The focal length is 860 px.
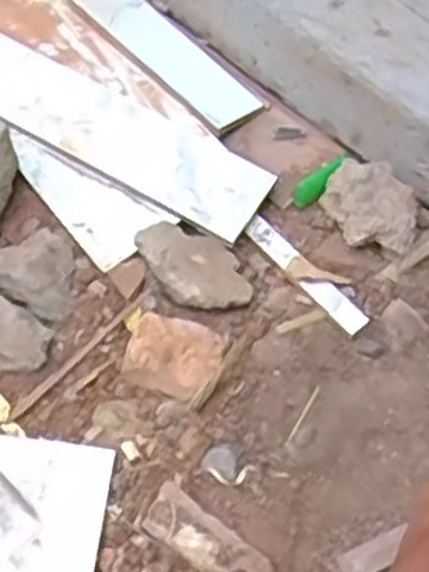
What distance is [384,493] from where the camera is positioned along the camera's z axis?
600 millimetres

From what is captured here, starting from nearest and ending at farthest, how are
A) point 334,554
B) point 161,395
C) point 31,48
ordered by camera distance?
point 334,554, point 161,395, point 31,48

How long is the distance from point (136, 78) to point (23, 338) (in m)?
0.26

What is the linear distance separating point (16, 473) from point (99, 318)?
0.12m

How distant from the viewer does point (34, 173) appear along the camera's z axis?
2.354 ft

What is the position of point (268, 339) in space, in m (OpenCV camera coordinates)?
(0.040, 0.039, 0.633)

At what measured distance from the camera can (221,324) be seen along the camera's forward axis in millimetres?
651

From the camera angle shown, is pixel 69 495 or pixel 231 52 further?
pixel 231 52

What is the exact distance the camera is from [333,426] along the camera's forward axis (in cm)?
62.5

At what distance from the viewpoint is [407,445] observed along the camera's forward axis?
614 millimetres

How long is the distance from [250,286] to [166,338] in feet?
0.26

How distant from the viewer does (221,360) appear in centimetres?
63.6

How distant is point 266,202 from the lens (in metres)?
0.70

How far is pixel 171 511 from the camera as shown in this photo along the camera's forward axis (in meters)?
0.57

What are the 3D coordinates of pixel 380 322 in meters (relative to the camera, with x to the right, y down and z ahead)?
(0.124, 0.028, 0.639)

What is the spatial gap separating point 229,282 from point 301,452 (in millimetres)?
139

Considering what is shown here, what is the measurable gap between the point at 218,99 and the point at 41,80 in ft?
0.50

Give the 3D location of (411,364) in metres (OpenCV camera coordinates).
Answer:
(0.145, 0.058, 0.631)

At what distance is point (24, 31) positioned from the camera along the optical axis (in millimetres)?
777

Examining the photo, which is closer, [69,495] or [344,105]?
[69,495]

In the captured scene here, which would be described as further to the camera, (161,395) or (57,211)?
(57,211)

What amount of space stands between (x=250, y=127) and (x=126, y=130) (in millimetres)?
108

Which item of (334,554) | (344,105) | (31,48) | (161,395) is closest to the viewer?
(334,554)
